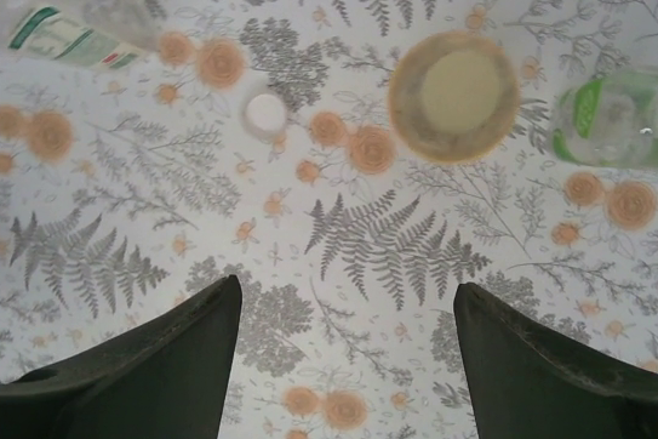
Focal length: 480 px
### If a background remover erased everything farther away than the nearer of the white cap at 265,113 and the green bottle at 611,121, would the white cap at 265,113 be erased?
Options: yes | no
yes

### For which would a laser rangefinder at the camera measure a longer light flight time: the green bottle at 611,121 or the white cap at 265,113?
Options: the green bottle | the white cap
the white cap

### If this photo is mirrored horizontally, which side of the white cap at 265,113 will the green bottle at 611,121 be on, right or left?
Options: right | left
left

